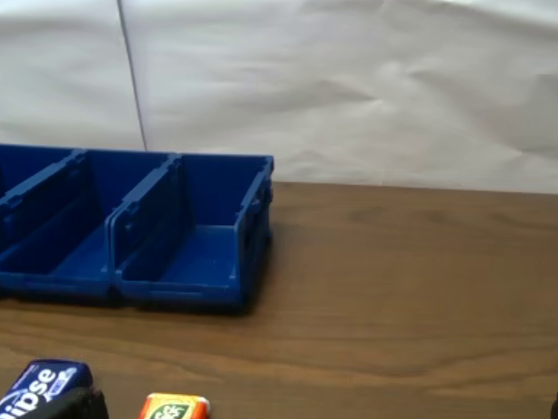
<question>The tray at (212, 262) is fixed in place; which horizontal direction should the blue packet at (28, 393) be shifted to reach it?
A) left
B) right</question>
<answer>B</answer>
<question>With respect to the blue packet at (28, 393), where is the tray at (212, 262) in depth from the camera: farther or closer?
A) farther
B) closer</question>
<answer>A</answer>
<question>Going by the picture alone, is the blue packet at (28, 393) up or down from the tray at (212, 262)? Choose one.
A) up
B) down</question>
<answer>B</answer>
